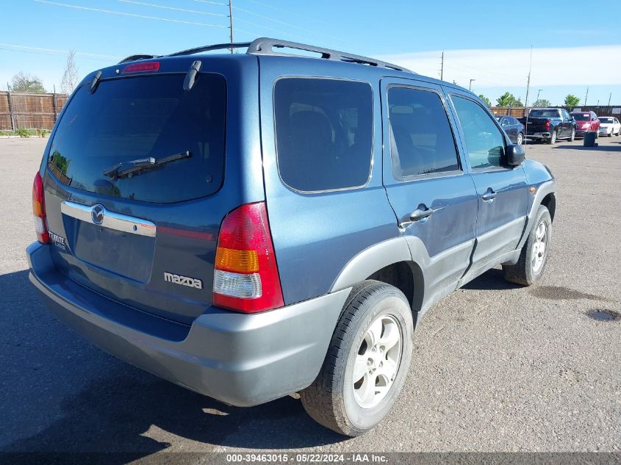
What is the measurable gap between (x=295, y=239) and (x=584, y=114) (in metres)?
34.3

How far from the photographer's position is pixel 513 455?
2.58 m

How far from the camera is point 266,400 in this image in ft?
7.32

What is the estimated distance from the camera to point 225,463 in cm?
251

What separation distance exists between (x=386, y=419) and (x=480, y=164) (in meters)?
2.13

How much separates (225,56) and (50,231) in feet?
5.24

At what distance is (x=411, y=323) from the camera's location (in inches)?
116

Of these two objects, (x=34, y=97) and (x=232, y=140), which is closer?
(x=232, y=140)

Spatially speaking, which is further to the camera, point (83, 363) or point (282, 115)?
point (83, 363)

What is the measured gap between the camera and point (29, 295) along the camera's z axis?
179 inches

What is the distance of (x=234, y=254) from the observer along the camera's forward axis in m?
2.06

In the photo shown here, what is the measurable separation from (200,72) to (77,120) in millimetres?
1036

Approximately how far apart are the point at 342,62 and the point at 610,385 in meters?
2.69

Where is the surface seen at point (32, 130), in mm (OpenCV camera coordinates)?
(-17471, -6425, 31156)

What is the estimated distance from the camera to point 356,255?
246 centimetres

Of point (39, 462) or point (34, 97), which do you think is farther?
point (34, 97)

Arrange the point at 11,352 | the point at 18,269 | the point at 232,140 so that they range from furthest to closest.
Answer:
the point at 18,269
the point at 11,352
the point at 232,140

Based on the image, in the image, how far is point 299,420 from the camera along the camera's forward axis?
2.87 meters

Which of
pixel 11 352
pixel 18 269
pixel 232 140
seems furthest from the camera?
pixel 18 269

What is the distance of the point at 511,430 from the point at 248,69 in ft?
7.80

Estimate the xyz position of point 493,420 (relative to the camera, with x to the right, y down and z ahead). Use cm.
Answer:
(106, 109, 287)

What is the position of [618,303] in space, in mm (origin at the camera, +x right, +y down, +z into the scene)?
(2894, 663, 4656)

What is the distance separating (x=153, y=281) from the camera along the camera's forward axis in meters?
2.31
